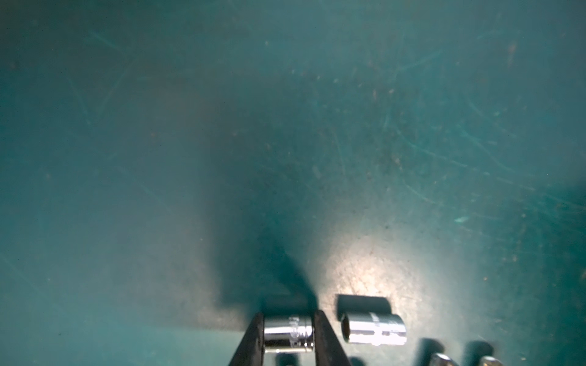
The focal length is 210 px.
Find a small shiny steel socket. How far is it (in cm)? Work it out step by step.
Location: (367, 328)
Edges: (341, 328), (405, 328)
Span in the image = 405 - 341 = 64 px
Physical span ~ 2.9 cm
Depth = focal length * physical span / span in the image = 210 * 2.9 / 64 = 9.5 cm
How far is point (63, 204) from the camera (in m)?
0.081
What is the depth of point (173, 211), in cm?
8.3
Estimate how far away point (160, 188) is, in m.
0.081
